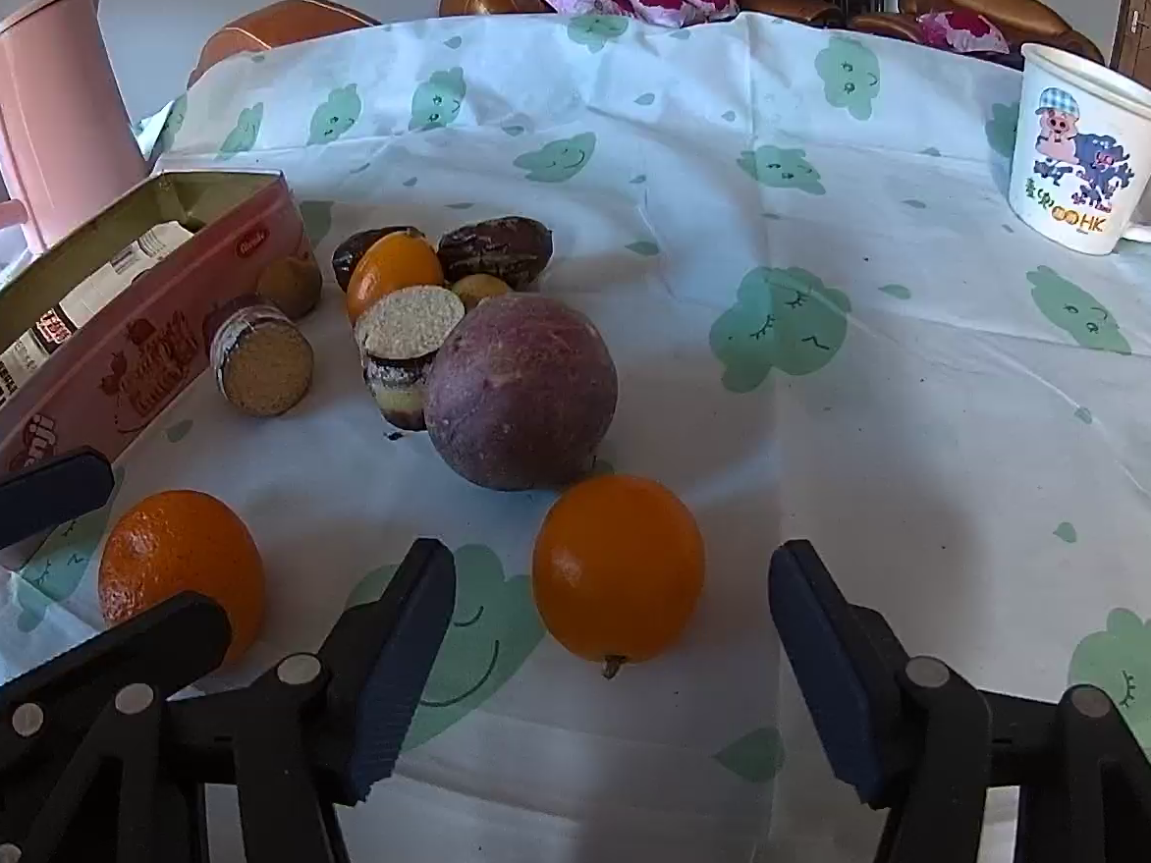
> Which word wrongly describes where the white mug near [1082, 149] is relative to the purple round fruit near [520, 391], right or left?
left
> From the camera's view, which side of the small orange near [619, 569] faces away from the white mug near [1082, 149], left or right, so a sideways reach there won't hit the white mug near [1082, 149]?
left
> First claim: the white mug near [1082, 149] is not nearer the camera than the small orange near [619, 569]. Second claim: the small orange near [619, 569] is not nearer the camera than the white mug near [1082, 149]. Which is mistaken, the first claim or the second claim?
the second claim
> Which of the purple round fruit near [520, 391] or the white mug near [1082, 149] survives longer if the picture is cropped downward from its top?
the purple round fruit
